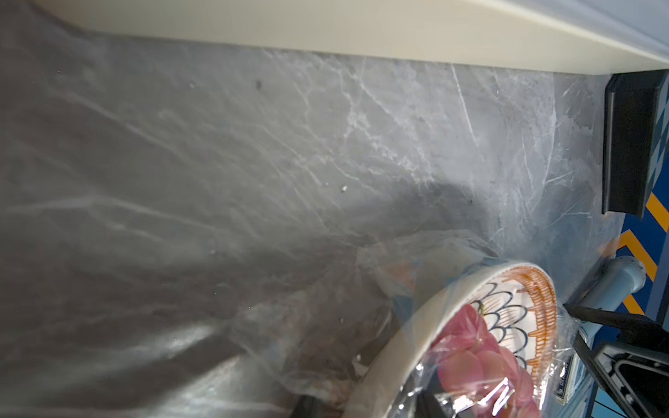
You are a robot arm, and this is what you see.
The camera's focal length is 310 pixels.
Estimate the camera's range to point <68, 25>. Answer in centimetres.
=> 7.2 centimetres
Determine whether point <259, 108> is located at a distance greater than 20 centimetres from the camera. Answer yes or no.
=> no
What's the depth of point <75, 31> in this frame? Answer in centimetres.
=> 7.3 centimetres
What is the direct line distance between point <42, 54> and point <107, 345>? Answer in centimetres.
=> 6.2 centimetres
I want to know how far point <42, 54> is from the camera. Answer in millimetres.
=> 71 millimetres
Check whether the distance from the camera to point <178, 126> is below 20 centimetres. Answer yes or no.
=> yes
